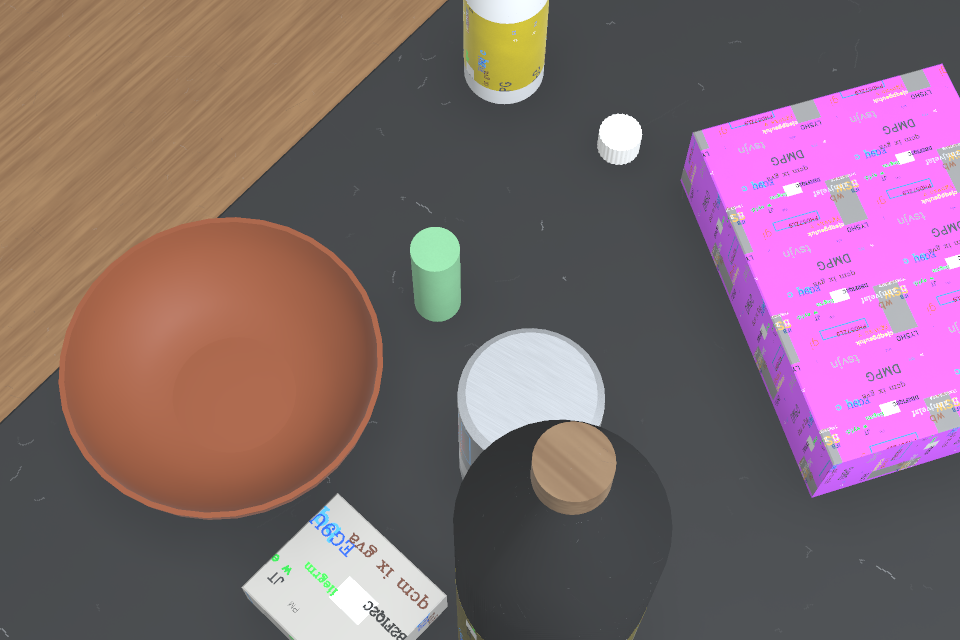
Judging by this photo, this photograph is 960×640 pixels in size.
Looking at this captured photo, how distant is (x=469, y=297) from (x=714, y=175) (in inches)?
6.26

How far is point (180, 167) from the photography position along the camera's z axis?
1.905m

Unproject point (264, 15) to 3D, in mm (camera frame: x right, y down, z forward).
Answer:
(-275, -388, 1993)

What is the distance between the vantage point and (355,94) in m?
0.976

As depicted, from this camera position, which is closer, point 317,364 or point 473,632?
point 473,632

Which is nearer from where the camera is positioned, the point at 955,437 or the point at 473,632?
the point at 473,632

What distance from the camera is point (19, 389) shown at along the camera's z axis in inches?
70.45

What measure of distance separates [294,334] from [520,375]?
0.177 meters

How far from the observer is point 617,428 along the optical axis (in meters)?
0.889

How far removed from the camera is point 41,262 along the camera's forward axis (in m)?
1.853

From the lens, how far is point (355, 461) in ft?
2.889

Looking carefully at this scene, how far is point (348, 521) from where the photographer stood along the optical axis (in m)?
0.838

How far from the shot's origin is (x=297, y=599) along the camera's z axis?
822 millimetres

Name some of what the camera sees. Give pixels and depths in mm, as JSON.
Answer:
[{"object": "bottle", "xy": [558, 536], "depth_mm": 576}, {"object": "bowl", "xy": [221, 368], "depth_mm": 898}]

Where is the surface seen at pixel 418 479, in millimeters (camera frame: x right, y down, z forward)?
(-34, 89, 876)

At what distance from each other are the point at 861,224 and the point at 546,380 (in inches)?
8.61

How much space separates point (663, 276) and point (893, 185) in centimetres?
14.1

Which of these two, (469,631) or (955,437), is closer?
(469,631)
